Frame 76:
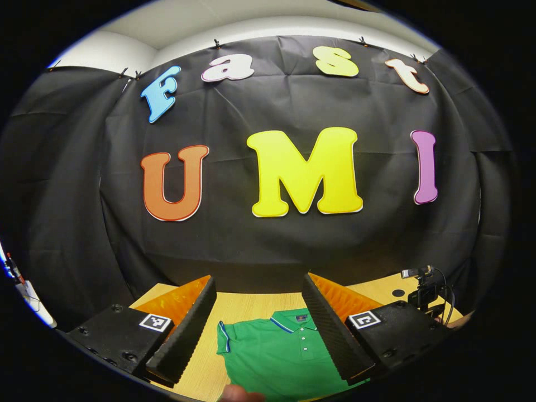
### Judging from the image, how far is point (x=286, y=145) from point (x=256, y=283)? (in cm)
Around 52.0 centimeters

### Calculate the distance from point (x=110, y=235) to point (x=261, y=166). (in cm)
Around 70.6 centimeters

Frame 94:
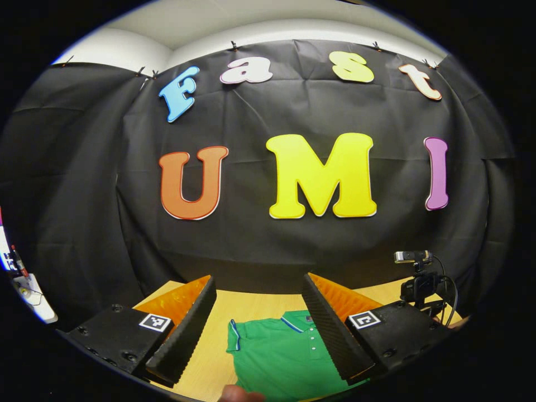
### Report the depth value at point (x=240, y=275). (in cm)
Around 56.3 centimeters

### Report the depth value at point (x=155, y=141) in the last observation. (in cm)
Around 62.6 centimeters

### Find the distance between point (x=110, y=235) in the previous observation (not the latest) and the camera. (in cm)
Around 52.1 centimeters

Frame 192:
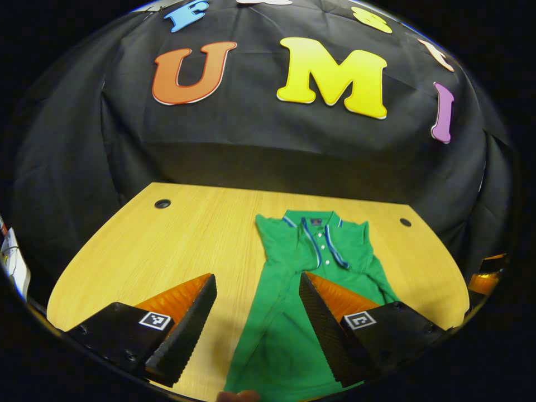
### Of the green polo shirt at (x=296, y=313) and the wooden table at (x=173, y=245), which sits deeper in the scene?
The wooden table

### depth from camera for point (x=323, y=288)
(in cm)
Around 11.5 centimeters

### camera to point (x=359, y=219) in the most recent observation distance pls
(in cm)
Around 49.2 centimeters

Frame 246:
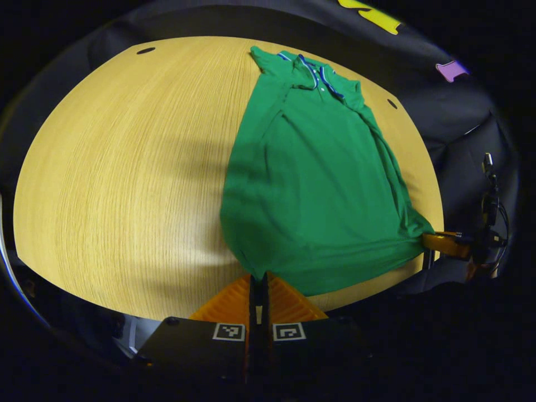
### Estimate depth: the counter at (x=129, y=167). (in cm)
Around 14.6 centimeters

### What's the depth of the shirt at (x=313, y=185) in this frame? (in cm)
Around 20.7 centimeters

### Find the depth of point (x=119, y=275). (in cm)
Around 11.6 centimeters

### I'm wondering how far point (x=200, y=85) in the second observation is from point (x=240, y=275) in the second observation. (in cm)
Around 91.6 centimeters

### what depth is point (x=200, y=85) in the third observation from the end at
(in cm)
Around 60.3 centimeters

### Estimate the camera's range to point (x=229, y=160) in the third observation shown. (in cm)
Around 51.4 centimeters

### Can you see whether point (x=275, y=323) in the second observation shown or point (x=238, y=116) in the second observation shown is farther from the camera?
Point (x=238, y=116) in the second observation shown

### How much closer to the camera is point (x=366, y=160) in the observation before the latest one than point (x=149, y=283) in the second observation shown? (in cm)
9.0 centimeters

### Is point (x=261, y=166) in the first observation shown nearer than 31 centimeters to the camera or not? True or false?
False

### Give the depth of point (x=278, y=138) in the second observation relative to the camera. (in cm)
Around 54.6 centimeters

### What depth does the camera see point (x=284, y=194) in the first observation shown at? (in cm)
Around 52.8 centimeters

